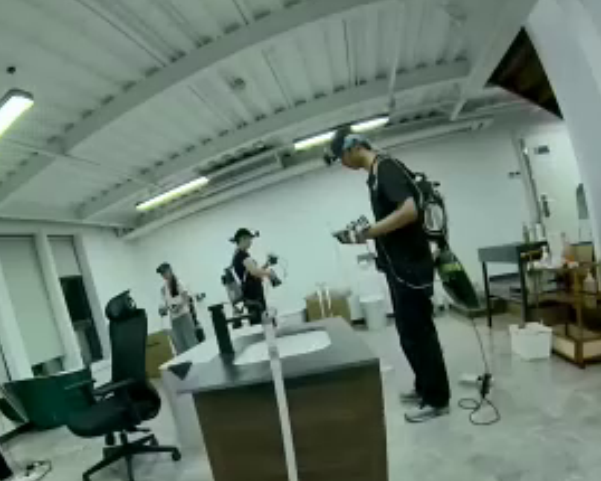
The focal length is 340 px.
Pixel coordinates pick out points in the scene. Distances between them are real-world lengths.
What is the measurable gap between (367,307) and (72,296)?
4243 mm

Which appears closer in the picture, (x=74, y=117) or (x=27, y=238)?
(x=74, y=117)

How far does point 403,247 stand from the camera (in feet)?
6.49

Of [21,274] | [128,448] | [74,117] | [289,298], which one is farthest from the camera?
[289,298]

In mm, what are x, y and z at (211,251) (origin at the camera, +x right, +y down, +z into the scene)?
(-1419, 143, 5525)

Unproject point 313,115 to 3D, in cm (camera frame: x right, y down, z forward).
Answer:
(19.8, -145.3, 427.1)

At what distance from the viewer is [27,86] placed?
6.697 ft

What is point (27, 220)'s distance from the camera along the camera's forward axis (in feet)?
11.90

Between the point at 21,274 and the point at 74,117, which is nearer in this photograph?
the point at 74,117

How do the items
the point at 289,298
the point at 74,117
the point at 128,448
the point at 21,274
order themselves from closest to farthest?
1. the point at 128,448
2. the point at 74,117
3. the point at 21,274
4. the point at 289,298

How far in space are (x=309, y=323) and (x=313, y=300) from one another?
3472 millimetres

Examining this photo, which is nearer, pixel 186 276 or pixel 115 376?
pixel 115 376

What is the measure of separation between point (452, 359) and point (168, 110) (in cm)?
349.1

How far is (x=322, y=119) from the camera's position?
4790 mm

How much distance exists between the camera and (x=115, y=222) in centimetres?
489.1

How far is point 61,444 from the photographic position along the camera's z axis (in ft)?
6.60

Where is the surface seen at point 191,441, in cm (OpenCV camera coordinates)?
(-65.6, 130.8, 188.0)

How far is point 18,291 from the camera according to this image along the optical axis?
323.5 cm

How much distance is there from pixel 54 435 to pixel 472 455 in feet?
11.14

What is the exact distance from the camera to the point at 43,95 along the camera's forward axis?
2.23 meters

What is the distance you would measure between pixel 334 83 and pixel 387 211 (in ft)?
8.42

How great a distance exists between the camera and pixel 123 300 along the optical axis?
1832mm

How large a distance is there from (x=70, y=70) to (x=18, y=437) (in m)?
3.55
